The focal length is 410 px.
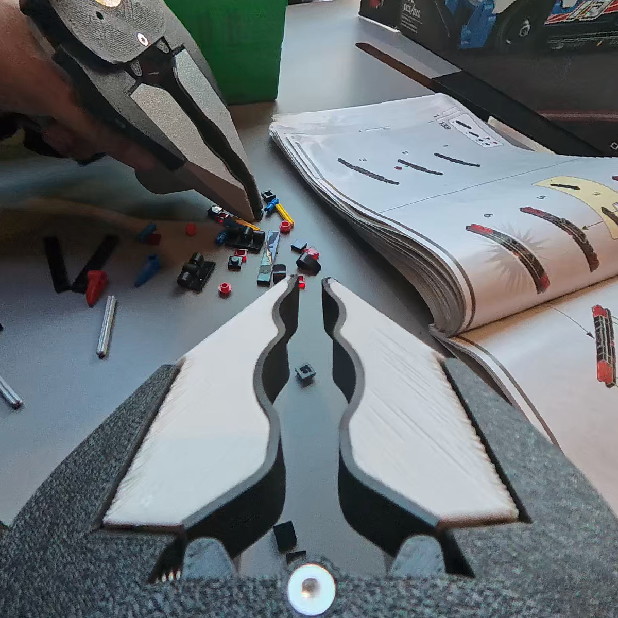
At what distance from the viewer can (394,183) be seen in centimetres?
30.2

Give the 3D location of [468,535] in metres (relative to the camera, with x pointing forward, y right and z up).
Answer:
(0.061, 0.024, -0.034)

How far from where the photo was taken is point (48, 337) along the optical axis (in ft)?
0.730

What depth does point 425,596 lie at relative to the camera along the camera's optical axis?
0.049m

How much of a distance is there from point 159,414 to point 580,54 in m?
0.470

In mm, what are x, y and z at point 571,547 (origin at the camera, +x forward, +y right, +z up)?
(58, 38, -35)

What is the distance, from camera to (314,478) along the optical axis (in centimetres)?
18.2

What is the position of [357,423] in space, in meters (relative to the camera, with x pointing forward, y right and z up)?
(0.079, 0.009, -0.022)

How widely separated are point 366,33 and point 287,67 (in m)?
0.156

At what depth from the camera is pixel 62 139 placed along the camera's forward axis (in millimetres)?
256

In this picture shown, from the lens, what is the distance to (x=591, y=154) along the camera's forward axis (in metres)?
0.384

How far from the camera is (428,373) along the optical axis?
0.302 feet

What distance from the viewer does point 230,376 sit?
91 mm

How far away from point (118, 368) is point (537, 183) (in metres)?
0.273

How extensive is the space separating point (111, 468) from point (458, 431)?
6.3 cm

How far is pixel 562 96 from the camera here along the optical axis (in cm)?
39.9
